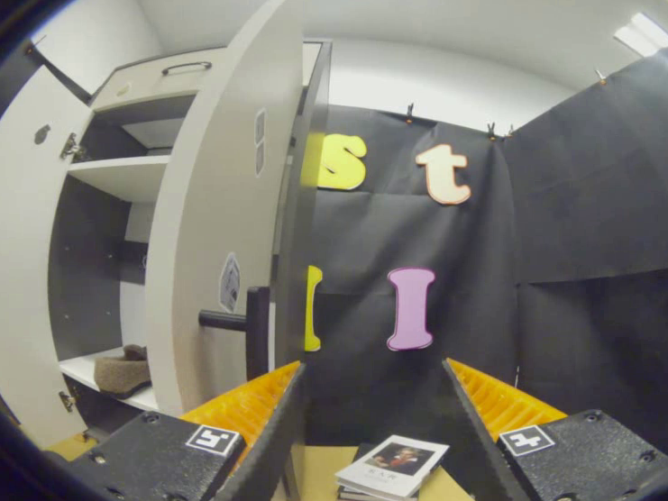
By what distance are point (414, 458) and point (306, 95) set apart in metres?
0.87

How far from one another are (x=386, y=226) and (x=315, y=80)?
1.906 feet

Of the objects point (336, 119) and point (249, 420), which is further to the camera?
point (336, 119)

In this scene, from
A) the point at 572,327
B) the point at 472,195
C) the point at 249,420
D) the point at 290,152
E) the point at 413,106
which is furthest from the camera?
the point at 413,106

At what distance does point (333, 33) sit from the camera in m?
1.22

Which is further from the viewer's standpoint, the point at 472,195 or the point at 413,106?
the point at 413,106

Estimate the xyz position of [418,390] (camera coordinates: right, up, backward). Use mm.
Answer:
(262, -522, -808)

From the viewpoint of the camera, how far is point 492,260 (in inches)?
33.49

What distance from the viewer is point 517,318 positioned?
0.80 meters

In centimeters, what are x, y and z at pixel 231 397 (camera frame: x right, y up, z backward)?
(-4.7, -7.2, -10.4)

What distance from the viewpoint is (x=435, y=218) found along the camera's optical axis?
0.89m

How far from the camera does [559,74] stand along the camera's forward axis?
42.61 inches

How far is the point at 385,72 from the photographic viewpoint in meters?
1.11

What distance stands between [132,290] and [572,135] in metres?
1.40

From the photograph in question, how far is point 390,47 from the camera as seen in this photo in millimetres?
1186

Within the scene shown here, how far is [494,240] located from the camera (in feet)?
2.83

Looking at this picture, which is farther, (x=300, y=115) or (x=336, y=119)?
(x=336, y=119)

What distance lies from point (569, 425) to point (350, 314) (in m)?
0.81

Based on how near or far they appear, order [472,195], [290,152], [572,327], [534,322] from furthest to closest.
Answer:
[472,195], [534,322], [572,327], [290,152]

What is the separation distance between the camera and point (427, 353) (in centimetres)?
82.6

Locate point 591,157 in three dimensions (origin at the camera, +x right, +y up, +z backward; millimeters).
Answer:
(765, 329, -561)

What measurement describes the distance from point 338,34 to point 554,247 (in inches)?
65.71

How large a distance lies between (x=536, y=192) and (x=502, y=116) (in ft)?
1.87
